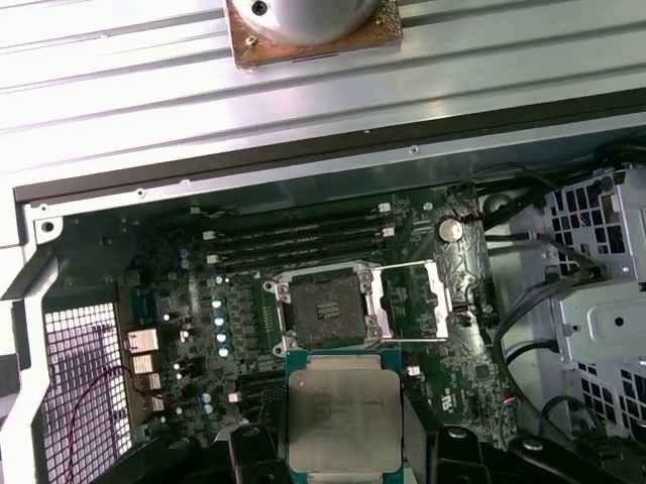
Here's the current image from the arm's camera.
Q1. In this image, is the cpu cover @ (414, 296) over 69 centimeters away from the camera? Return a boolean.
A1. False

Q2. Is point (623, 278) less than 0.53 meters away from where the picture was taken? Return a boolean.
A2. True

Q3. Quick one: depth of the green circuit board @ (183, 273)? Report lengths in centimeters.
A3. 34.6 centimeters.

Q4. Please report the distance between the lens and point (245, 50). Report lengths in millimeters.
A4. 366 millimeters.

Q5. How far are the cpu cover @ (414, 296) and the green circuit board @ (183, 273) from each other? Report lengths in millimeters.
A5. 199 millimeters.

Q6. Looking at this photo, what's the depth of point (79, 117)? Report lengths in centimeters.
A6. 37.3 centimeters.

